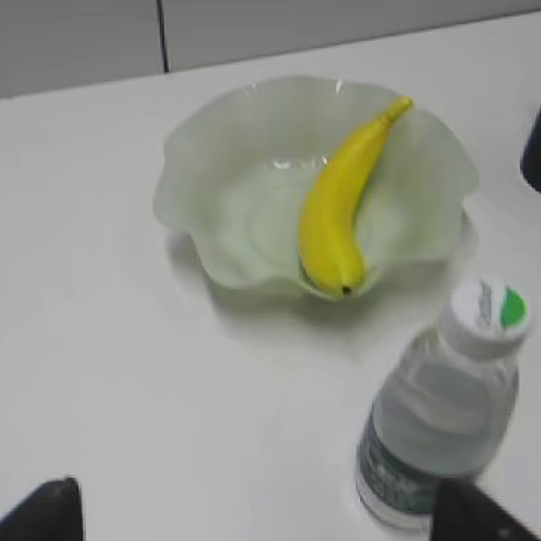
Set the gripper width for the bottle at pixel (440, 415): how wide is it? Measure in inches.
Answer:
Close to 2.1 in.
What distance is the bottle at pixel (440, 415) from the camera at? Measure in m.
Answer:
Depth: 0.308 m.
